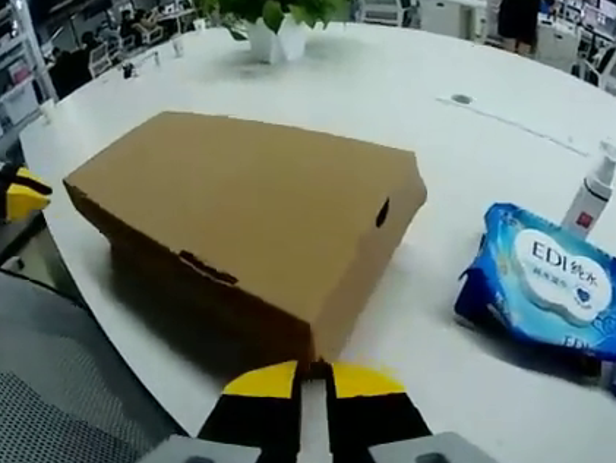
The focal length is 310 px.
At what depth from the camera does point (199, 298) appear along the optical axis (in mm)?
179

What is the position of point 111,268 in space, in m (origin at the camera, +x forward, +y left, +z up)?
(0.295, 0.221, -0.043)

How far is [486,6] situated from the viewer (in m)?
1.944

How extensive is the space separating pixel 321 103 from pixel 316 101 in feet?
0.033

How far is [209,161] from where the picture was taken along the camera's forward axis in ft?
0.740

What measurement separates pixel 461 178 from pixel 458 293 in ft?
0.524

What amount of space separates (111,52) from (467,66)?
649.8cm

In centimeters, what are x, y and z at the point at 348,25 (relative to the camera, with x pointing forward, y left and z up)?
(97.1, -15.3, 77.7)

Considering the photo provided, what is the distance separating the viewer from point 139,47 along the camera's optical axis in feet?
14.933

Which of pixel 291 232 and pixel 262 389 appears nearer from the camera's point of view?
pixel 262 389

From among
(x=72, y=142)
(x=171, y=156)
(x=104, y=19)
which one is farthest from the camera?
(x=104, y=19)

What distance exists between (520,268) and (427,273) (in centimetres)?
8.2

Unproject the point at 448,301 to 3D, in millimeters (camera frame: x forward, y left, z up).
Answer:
(231, -115, -58)

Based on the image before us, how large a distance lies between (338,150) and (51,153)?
80.8 centimetres

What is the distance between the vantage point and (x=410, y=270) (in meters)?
0.257

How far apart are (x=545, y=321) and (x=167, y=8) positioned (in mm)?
6974

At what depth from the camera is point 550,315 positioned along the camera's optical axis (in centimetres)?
16.9

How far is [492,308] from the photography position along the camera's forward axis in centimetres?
19.4

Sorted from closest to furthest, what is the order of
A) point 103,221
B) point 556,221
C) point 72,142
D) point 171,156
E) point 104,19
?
point 103,221 < point 171,156 < point 556,221 < point 72,142 < point 104,19

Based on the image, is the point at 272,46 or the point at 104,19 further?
the point at 104,19

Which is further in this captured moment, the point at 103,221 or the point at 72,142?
the point at 72,142

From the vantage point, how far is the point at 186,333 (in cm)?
23.8

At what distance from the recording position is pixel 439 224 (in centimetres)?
28.6
